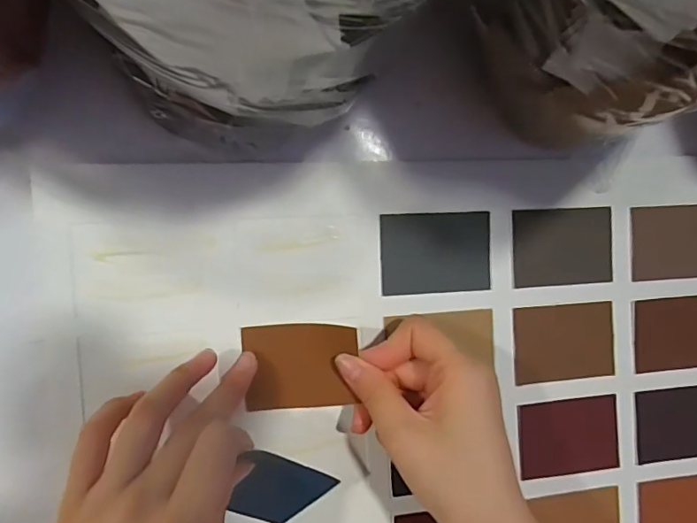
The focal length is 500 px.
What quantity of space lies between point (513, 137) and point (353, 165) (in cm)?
9.7

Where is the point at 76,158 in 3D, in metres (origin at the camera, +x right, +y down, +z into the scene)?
(-0.144, -0.054, 0.264)

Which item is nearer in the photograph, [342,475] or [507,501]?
[507,501]

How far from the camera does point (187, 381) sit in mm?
246

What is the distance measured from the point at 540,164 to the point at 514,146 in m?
0.021

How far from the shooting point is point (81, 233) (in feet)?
0.830

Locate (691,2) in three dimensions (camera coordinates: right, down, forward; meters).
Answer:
(0.104, -0.078, 0.150)

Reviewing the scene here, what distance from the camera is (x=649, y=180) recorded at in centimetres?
31.6

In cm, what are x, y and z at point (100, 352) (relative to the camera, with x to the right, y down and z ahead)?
(-13.0, 4.8, 26.1)

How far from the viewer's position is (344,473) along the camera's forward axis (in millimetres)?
292

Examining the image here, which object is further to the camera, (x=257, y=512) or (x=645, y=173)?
(x=645, y=173)

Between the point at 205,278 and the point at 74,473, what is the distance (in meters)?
0.108

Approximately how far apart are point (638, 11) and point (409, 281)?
0.171 metres

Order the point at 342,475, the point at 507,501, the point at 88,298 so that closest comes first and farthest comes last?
1. the point at 507,501
2. the point at 88,298
3. the point at 342,475

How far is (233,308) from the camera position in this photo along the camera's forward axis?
0.275 m

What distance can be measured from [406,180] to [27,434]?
24.5cm

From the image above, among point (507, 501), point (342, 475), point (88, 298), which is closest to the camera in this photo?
point (507, 501)

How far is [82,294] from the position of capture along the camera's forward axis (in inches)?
10.11

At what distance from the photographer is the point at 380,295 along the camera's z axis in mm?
290

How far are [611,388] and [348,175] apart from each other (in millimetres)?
216

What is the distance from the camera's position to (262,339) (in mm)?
280

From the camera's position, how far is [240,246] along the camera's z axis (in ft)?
0.896

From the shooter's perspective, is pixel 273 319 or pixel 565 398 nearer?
pixel 273 319
